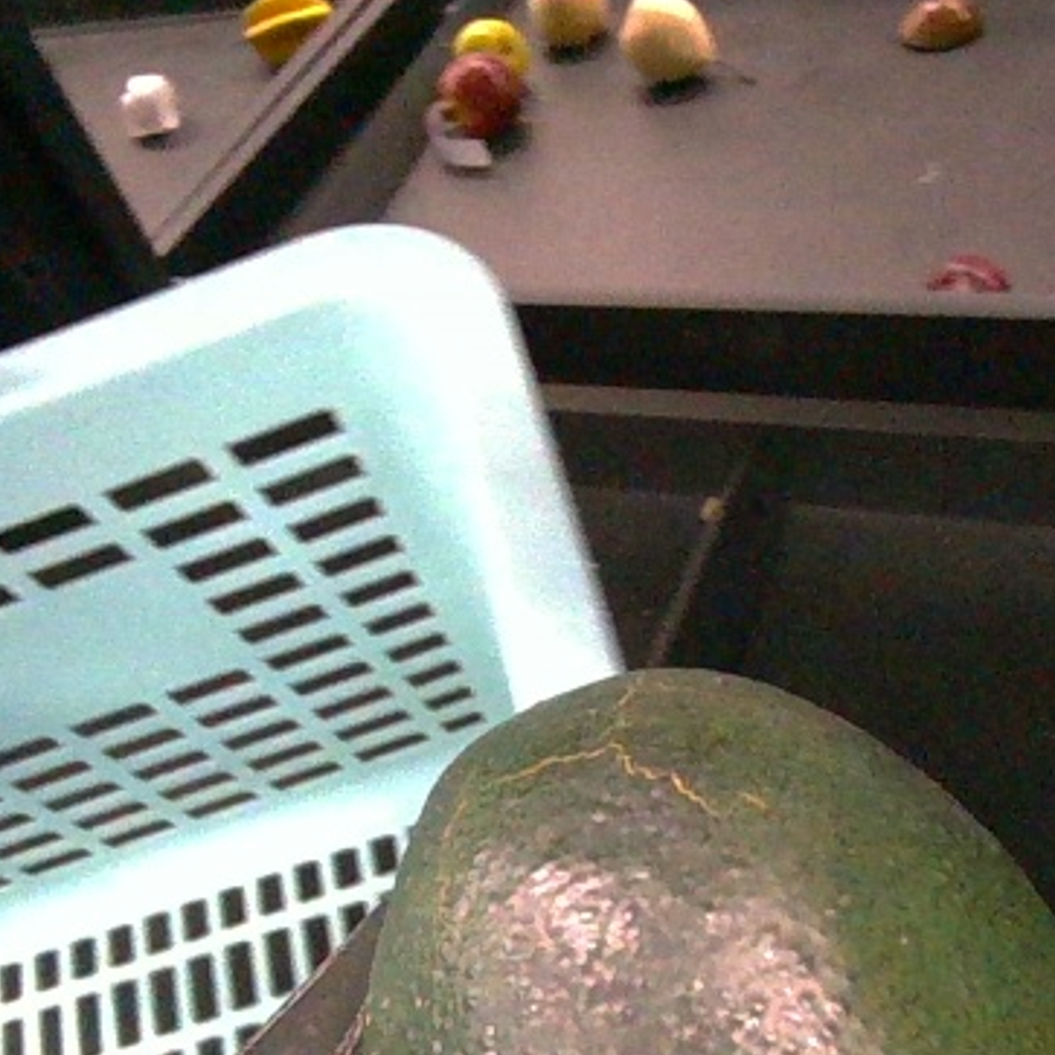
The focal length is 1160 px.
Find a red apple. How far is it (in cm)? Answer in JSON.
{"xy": [480, 88], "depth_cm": 109.3}
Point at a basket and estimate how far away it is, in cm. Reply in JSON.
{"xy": [123, 620], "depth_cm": 29.5}
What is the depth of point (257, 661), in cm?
32.2
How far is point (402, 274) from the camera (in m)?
0.248
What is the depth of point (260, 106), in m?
1.109
